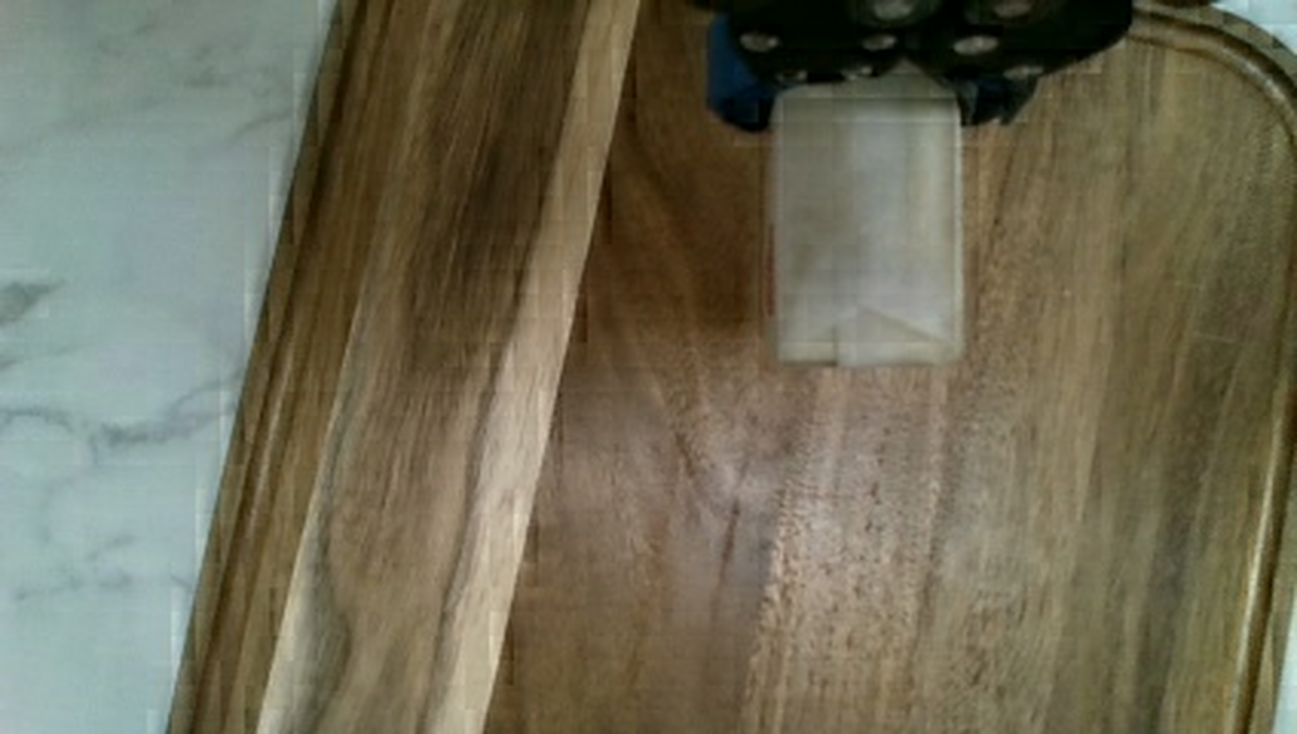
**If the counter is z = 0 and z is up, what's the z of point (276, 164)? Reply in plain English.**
Relative to the counter, the height of point (276, 164) is 0 centimetres.

